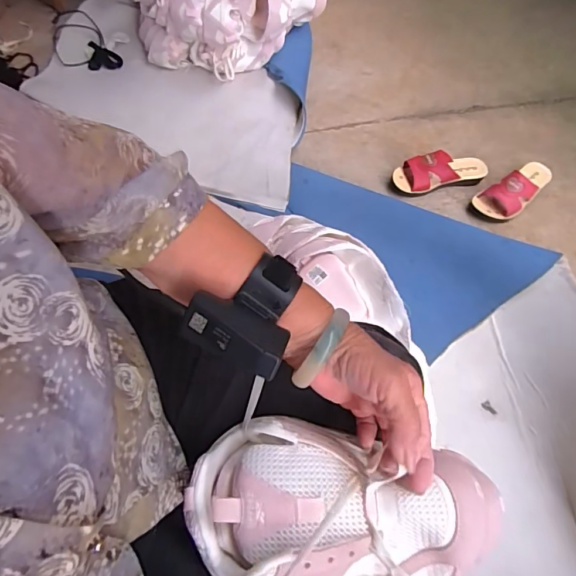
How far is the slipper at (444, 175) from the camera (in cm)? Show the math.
Edges: (390, 185), (485, 164)
Physical size parallel to the image plane ≈ 23.1 cm
Apparent size = √((485 - 390)² + (185 - 164)²) = 97 px
Focal length ≈ 430 px
Depth = focal length · physical size / apparent size = 430 · 23.1 / 97 = 102.4 cm
